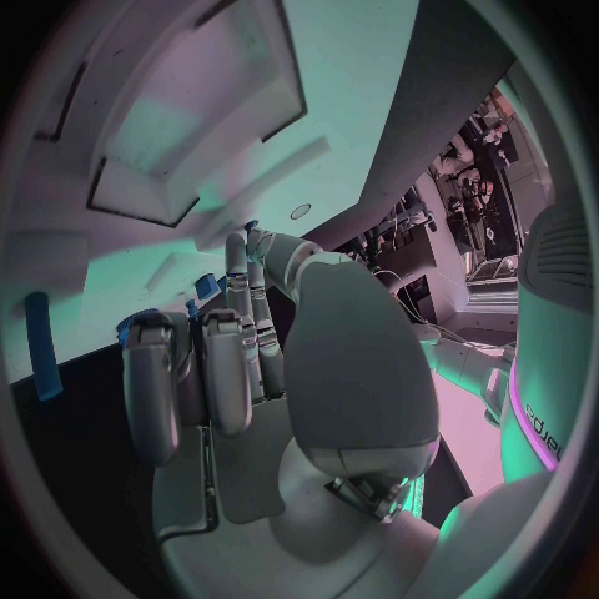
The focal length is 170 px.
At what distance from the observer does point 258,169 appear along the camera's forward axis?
8.5 cm

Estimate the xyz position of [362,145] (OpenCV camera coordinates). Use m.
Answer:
(0.054, -0.098, 0.107)

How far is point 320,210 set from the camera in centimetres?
18.7

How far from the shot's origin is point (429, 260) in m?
1.15

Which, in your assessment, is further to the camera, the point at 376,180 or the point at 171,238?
the point at 376,180

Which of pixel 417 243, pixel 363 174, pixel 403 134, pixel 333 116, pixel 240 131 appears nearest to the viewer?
pixel 240 131

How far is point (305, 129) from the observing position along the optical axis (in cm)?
7.3

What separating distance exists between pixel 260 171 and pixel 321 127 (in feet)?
0.14

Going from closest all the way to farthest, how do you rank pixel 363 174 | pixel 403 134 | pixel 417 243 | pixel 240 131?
pixel 240 131, pixel 403 134, pixel 363 174, pixel 417 243

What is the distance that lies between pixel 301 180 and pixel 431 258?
1.56 meters

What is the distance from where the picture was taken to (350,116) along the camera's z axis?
0.246 feet

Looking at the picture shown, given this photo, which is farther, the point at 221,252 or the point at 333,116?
the point at 221,252

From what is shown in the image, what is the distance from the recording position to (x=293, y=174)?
0.10 m

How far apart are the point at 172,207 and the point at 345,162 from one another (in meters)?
0.13

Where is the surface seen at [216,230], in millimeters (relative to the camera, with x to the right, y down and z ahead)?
(-59, -42, 114)

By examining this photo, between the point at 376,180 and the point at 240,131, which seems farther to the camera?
the point at 376,180

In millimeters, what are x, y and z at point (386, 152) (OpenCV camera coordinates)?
(92, -119, 131)

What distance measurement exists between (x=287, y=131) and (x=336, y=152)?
0.170 ft

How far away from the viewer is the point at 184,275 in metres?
0.15

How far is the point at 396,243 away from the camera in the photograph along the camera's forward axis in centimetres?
128.8

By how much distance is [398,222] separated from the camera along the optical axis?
119.5cm

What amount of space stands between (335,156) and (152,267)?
157 millimetres

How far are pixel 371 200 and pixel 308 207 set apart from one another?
167 mm
